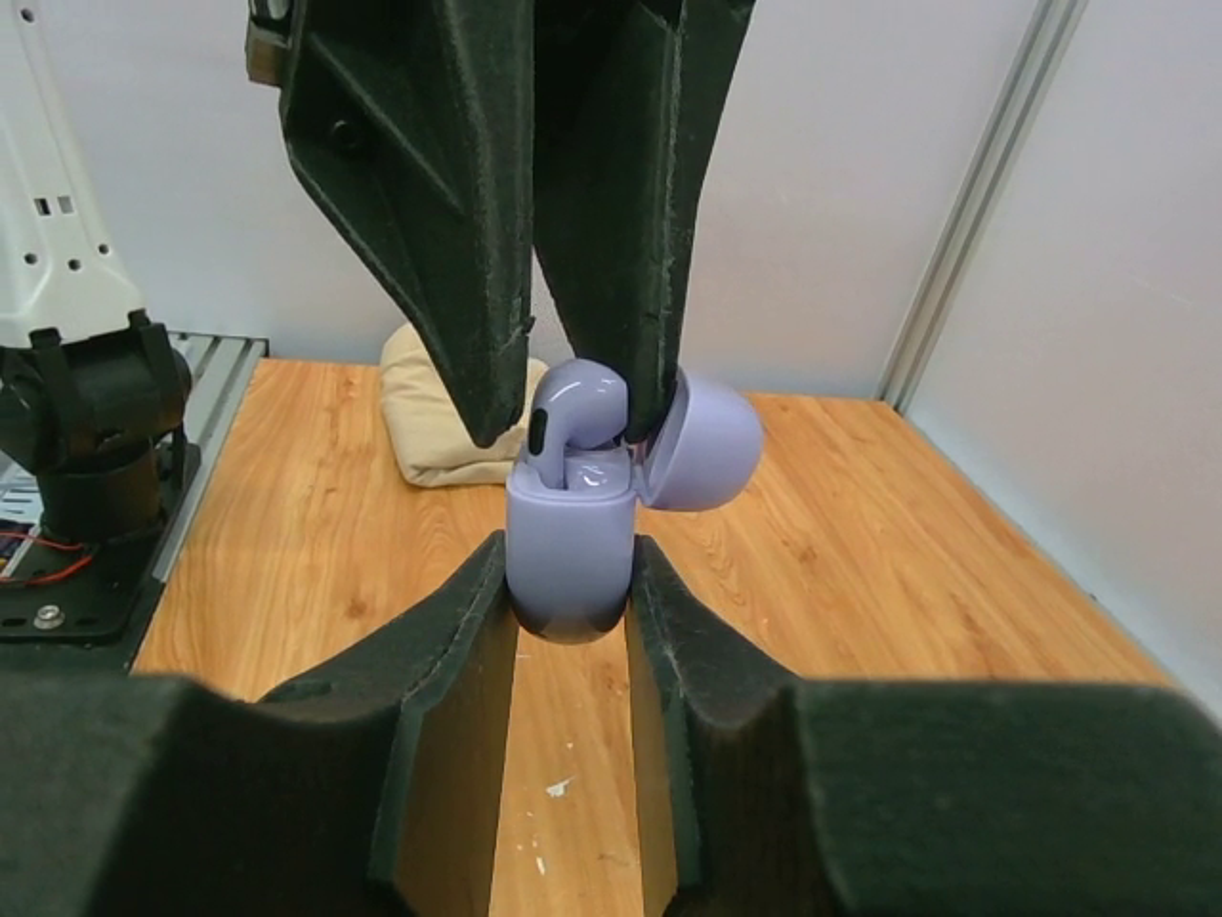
Report the depth value at the open case. (Unit: millimetres) Roughly is fine. Number only.
111
Let's figure out how wide the lid is. (Unit: millimetres) Roughly is fine. Number only.
16
Estimate depth: the lid. (Unit: millimetres) Roughly is fine. Number only.
116
